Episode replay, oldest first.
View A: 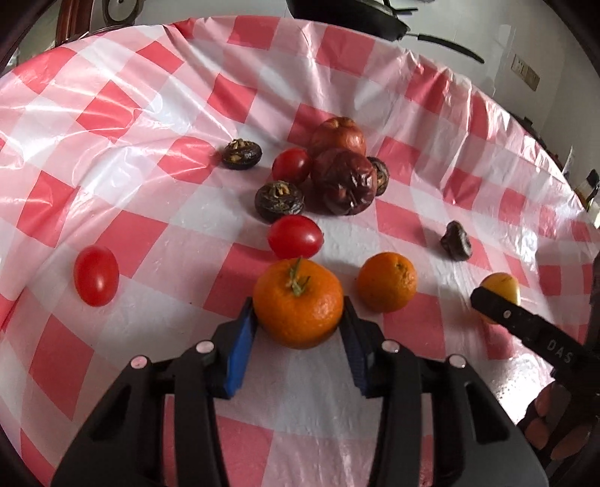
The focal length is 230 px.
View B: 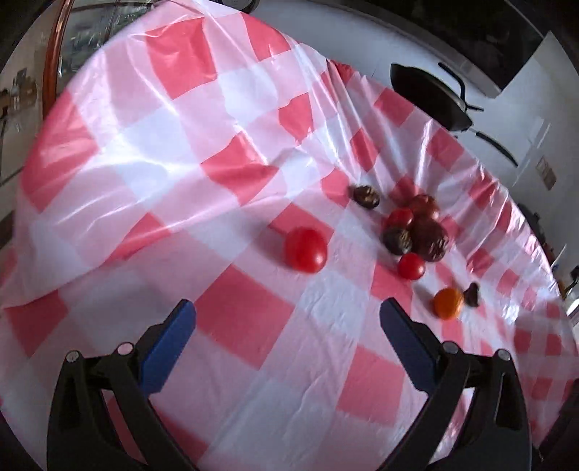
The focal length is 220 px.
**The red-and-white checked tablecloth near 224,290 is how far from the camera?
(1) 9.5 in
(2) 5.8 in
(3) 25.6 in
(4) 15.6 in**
2

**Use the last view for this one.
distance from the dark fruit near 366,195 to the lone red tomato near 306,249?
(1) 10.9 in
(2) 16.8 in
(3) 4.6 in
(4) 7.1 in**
4

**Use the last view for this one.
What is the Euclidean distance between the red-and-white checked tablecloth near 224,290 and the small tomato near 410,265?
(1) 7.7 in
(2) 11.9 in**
1

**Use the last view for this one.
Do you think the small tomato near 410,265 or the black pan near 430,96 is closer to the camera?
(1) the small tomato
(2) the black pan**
1

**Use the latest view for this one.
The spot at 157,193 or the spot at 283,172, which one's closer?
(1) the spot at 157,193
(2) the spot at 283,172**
1

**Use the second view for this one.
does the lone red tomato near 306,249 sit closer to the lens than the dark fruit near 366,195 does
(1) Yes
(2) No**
1

